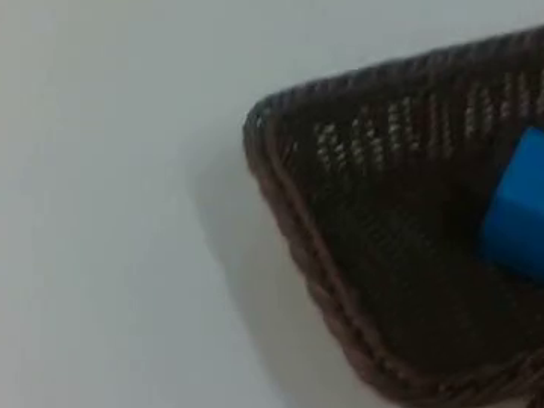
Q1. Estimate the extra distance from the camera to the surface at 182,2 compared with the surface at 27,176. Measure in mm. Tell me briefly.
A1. With the surface at 27,176 set to zero depth, the surface at 182,2 sits at 102 millimeters.

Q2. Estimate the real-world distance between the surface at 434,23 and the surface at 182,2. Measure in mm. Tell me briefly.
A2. As the crow flies, the surface at 434,23 to the surface at 182,2 is 168 millimeters.

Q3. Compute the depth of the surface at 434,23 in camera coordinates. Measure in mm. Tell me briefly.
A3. In camera coordinates, the surface at 434,23 has a depth of 625 millimeters.

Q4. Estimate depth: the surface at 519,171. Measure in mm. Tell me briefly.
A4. Relative to the camera, the surface at 519,171 sits at a depth of 451 millimeters.

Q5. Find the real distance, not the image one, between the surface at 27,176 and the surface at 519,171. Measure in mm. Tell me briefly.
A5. The 3D distance between the surface at 27,176 and the surface at 519,171 comes to 267 millimeters.

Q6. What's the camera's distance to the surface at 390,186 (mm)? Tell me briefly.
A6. Measured from the camera, the surface at 390,186 is 513 millimeters away.

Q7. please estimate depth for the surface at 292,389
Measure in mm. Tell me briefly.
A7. Relative to the camera, the surface at 292,389 sits at a depth of 448 millimeters.

